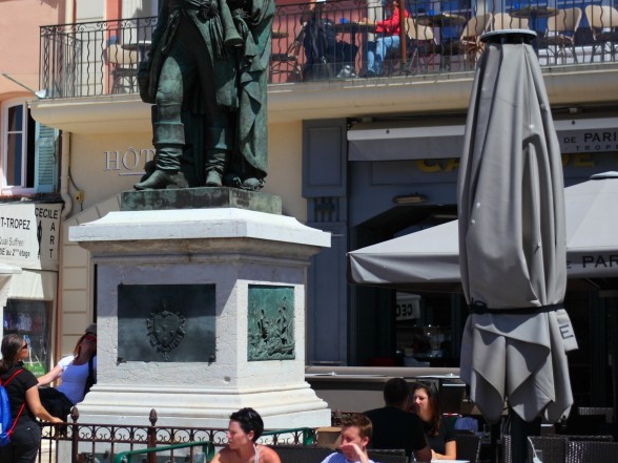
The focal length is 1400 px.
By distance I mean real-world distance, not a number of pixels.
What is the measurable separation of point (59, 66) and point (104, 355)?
1163cm

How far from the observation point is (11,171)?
21149 millimetres

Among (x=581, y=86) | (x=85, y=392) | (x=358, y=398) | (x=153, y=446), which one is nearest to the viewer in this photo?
(x=153, y=446)

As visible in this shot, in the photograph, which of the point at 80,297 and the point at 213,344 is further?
the point at 80,297

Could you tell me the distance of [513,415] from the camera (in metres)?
6.43

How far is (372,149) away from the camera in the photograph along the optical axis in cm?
1860

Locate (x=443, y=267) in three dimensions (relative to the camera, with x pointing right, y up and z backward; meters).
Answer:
(0.96, -0.26, -10.11)

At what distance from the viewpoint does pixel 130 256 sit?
8.86 m

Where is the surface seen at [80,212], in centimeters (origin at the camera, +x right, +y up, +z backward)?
(-331, 27, -2016)

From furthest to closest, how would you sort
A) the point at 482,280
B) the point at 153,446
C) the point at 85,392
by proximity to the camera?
the point at 85,392 → the point at 153,446 → the point at 482,280

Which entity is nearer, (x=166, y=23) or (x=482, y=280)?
(x=482, y=280)

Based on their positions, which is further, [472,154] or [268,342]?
[268,342]

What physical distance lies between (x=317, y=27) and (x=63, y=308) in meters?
5.60

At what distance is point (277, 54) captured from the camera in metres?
18.8

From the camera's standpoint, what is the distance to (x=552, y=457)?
8226mm

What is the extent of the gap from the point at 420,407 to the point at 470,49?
31.6 feet

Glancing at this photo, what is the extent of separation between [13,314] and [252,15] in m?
11.6

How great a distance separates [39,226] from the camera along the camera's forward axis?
1998cm

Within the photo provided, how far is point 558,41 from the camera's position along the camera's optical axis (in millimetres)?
17845

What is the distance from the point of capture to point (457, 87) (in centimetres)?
1776

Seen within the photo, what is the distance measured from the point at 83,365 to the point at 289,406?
7.05 ft

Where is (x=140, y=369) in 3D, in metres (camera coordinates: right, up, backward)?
(-1.07, -0.87, -8.83)

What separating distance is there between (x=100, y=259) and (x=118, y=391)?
0.85 metres
